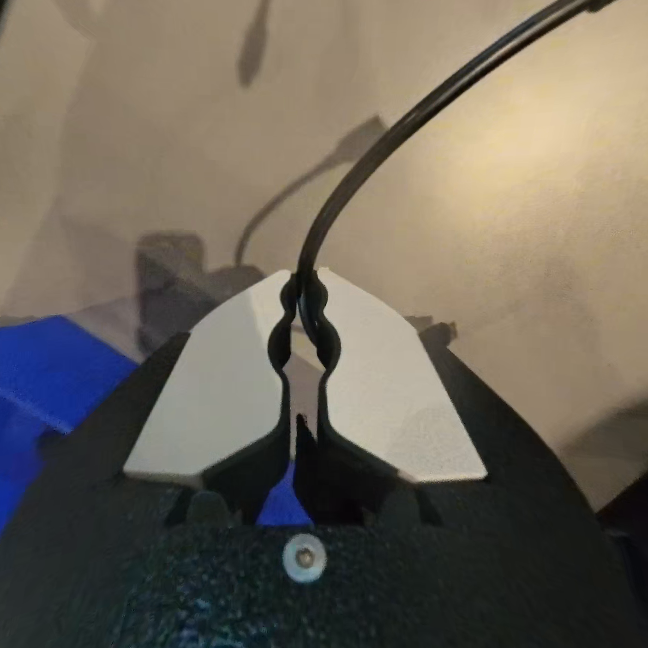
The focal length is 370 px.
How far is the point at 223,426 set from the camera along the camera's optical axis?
7.2cm

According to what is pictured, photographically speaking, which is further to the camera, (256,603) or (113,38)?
(113,38)

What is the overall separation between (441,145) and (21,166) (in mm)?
306

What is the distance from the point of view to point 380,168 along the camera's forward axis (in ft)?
0.82

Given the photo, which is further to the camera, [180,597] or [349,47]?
[349,47]

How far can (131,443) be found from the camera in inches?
2.67

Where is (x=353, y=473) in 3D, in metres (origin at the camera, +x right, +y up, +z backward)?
(0.005, -0.028, -0.072)

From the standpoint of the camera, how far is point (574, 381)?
29.4 cm

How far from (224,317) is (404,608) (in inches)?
2.88

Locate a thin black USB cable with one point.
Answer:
(396, 137)

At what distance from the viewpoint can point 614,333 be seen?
0.921 feet

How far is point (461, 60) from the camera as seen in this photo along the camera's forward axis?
23.0 centimetres

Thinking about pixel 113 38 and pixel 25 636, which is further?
pixel 113 38

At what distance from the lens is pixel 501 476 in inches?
2.67

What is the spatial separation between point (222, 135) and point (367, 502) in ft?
0.83

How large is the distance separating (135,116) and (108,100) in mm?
22

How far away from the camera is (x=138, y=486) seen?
62 millimetres

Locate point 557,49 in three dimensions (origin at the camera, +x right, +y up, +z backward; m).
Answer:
(0.142, 0.169, -0.226)
